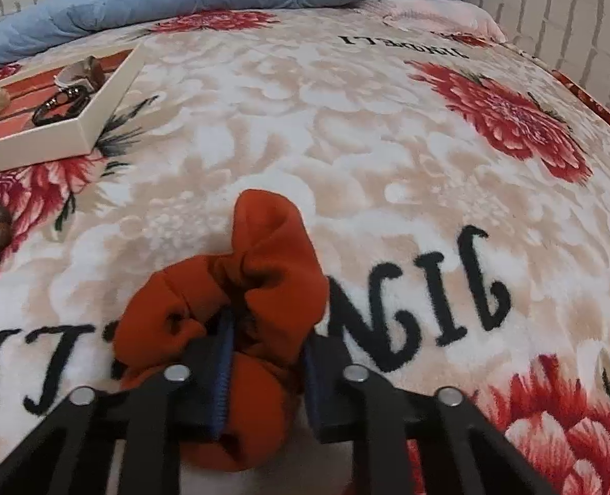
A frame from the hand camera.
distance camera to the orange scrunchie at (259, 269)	4.0 inches
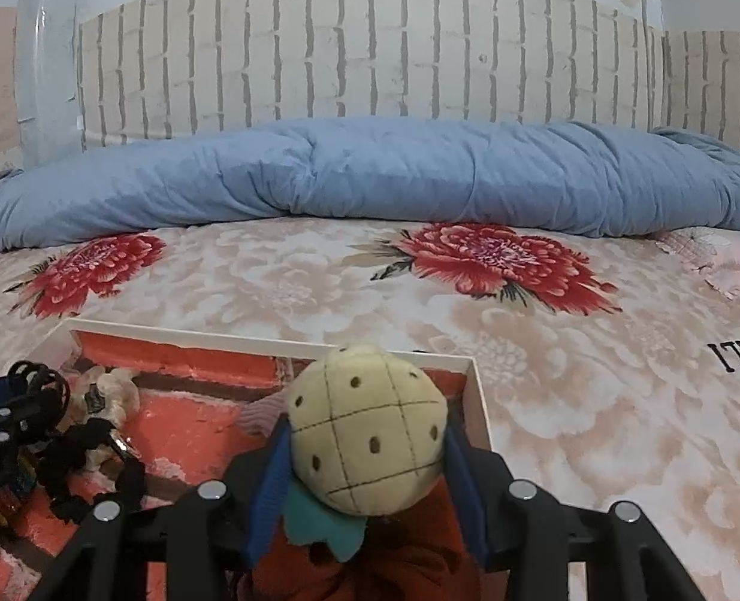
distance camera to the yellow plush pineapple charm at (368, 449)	3.8 inches
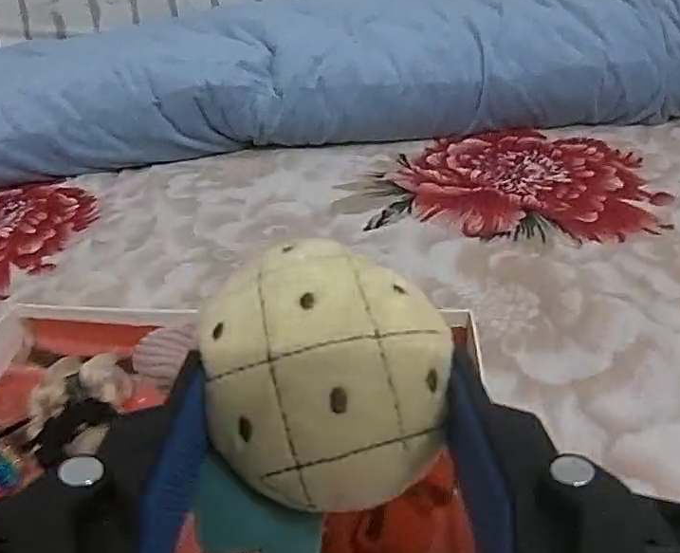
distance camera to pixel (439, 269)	17.2 inches
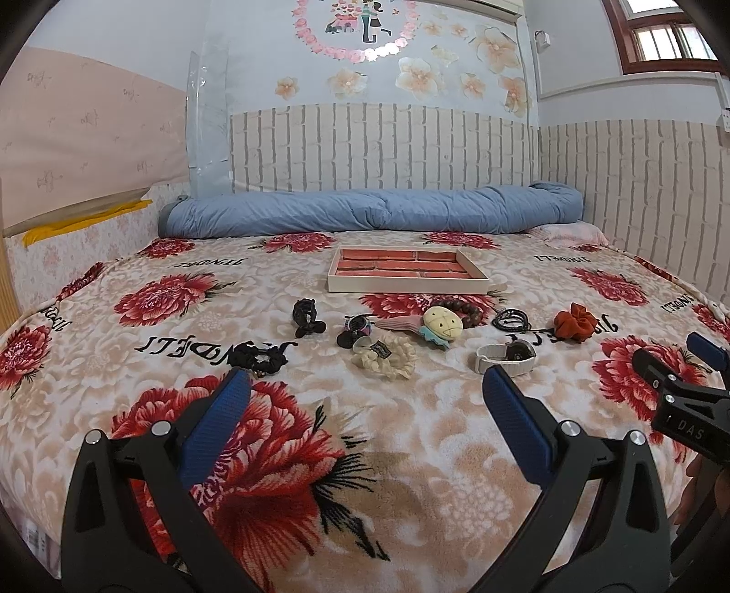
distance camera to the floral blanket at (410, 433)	9.4 inches
